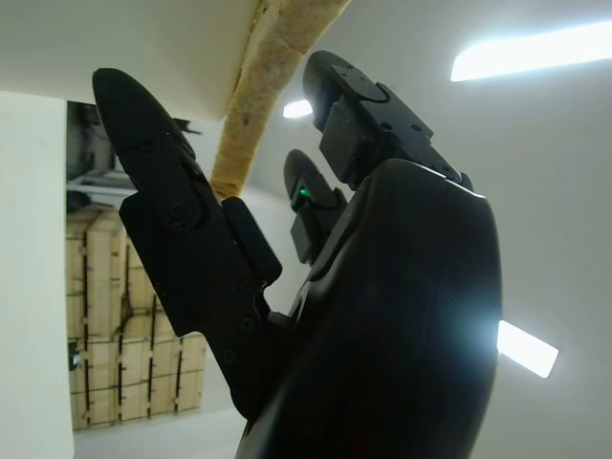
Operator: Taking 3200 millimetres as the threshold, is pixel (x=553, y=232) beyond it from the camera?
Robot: No.
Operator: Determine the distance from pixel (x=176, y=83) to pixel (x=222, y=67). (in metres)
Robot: About 0.027 metres.
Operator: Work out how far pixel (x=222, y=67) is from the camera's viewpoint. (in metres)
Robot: About 0.155 metres.
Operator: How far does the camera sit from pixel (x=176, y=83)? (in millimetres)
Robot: About 156 millimetres.
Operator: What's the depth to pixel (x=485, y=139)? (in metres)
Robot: About 1.853 metres.
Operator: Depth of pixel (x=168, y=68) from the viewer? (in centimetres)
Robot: About 14.9 centimetres.
